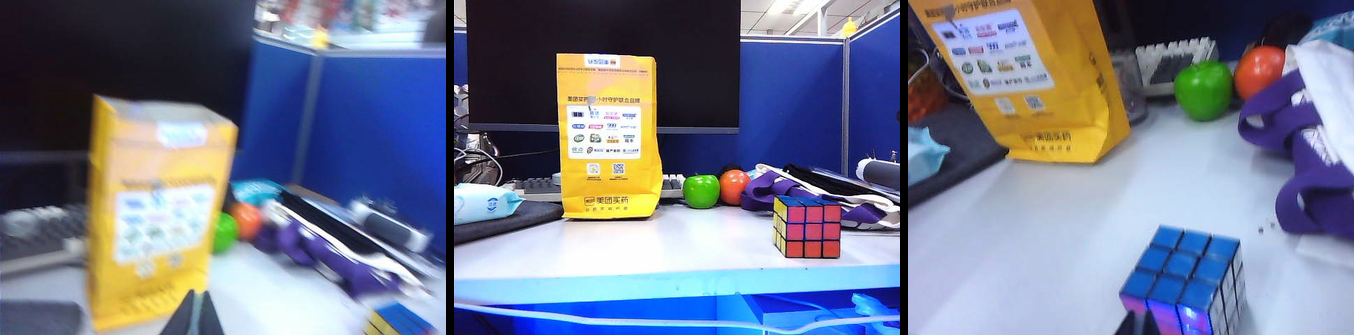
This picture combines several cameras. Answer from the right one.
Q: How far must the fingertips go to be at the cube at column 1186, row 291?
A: 12.4 cm
